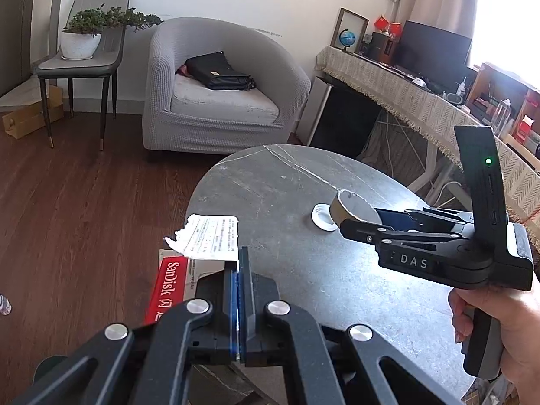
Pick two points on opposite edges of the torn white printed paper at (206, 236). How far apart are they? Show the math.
True span: about 2.8 cm
Opposite edges: (176, 236), (237, 238)
Span in the image = sqrt((237 - 176)^2 + (238 - 236)^2) = 61 px
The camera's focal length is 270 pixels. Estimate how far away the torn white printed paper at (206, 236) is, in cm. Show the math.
Depth = focal length * true span / span in the image = 270 * 2.8 / 61 = 12.4 cm
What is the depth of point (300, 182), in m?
0.394
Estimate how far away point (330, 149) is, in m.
1.766
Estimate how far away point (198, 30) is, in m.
1.269
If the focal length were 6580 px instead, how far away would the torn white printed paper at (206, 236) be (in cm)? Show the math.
Depth = focal length * true span / span in the image = 6580 * 2.8 / 61 = 302.0 cm
